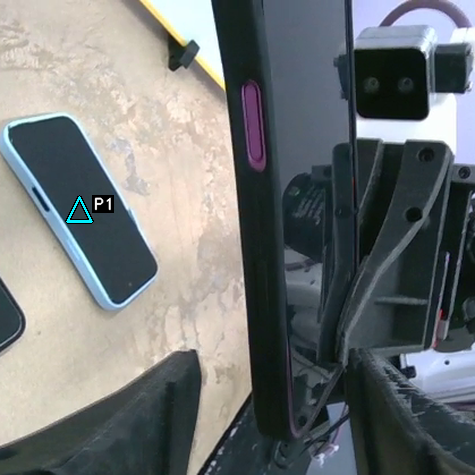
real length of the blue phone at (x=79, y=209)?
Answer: Somewhere around 6 inches.
